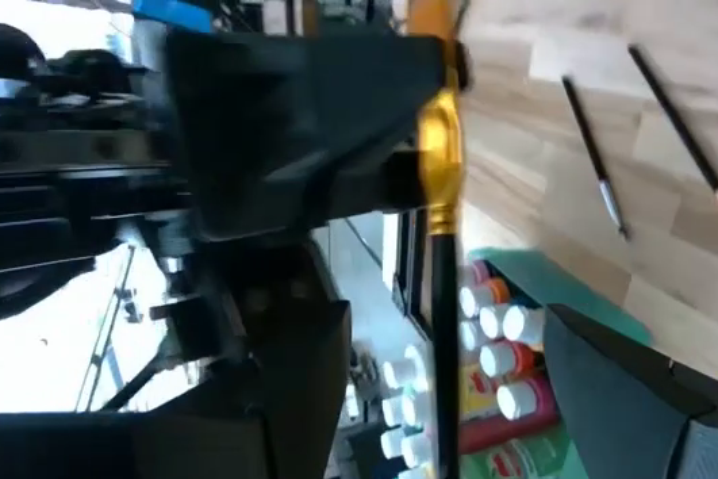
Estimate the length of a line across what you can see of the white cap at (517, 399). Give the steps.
Physical size ≈ 3.2 cm
Endpoints: (499, 406), (534, 394)
Size in the image = √((534 - 499)² + (406 - 394)²) = 37 px
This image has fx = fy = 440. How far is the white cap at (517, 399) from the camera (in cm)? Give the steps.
Distance from the camera = focal length × physical size / size in the image = 440 × 3.2 / 37 = 38.1 cm
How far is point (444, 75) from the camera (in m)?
0.112
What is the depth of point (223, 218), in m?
0.127
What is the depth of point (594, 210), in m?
0.385
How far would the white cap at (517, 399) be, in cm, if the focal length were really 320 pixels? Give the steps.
Distance from the camera = focal length × physical size / size in the image = 320 × 3.2 / 37 = 27.7 cm
